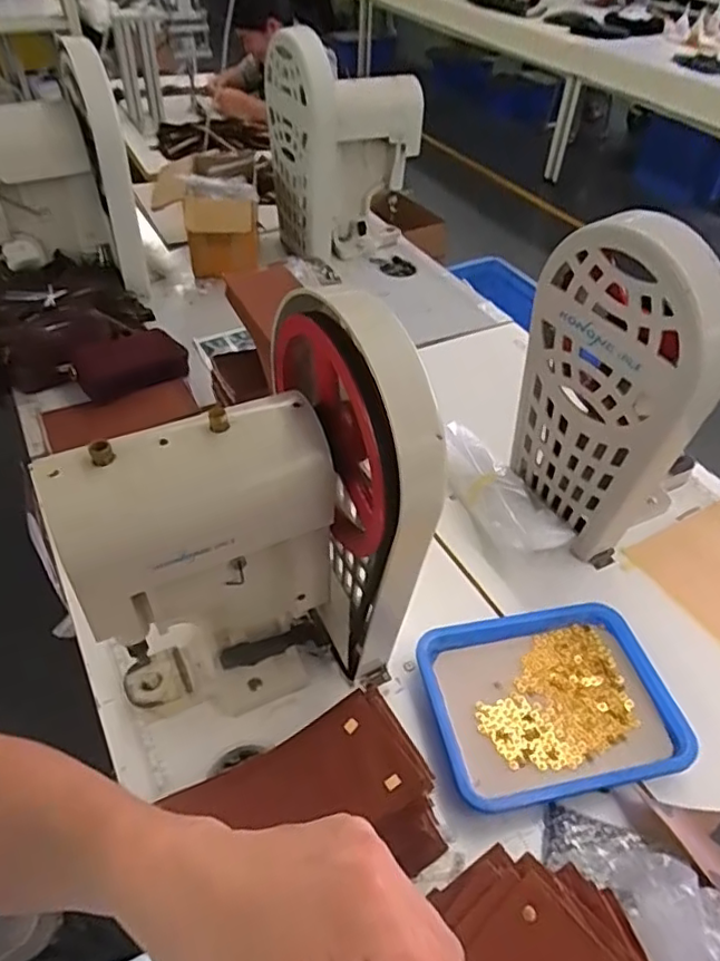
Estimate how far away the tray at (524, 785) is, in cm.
78.0
